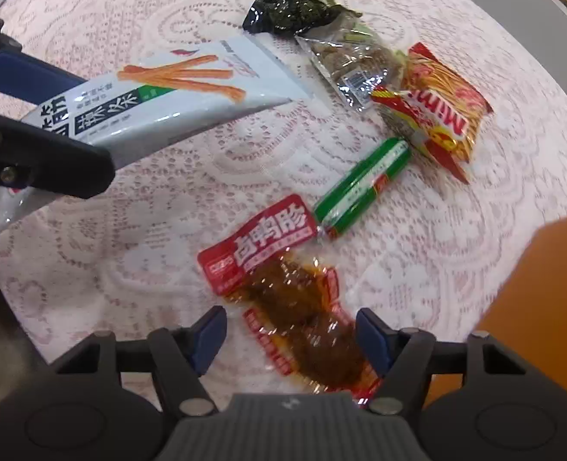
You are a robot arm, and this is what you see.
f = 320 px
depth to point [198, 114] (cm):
10
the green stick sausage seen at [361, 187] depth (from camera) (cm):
18
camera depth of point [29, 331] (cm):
15
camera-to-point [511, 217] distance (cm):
21
